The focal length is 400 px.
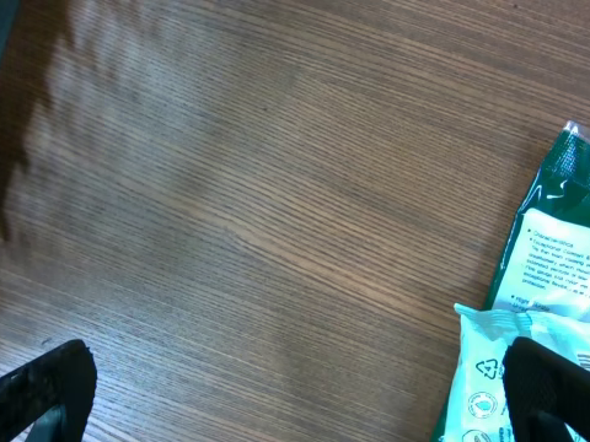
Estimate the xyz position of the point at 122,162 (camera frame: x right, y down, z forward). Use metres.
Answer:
(-0.094, -0.032, 0.220)

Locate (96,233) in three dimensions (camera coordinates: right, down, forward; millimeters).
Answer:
(-109, 7, 221)

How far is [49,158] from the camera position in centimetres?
22.2

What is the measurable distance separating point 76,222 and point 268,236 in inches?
4.21

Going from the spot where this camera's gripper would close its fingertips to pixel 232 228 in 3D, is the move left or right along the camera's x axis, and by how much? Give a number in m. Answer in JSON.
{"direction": "left", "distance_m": 0.034}

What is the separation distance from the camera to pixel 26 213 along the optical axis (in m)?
0.223

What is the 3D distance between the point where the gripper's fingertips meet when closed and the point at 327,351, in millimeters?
126

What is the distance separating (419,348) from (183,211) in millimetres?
147

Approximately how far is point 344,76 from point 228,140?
0.071 metres

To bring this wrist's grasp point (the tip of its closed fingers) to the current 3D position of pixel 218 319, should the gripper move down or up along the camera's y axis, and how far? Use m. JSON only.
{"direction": "down", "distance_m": 0.020}

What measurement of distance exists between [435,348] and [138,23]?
23.8 centimetres

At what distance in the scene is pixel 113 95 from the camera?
0.719ft

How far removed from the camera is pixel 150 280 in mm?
220

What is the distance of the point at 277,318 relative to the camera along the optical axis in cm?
21.6

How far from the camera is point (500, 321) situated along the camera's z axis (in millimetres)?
190

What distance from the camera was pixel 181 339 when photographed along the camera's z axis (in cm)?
22.0

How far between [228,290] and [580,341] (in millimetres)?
174

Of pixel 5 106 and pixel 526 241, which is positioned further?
pixel 5 106

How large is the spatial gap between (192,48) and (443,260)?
6.94 inches

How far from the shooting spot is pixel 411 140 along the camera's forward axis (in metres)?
0.210

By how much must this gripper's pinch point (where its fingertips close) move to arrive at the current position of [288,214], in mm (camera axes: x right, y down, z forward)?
(-4, -38, 119)

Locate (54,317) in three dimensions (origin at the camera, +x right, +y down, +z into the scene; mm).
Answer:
(-134, 54, 224)

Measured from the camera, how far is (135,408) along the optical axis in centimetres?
22.2
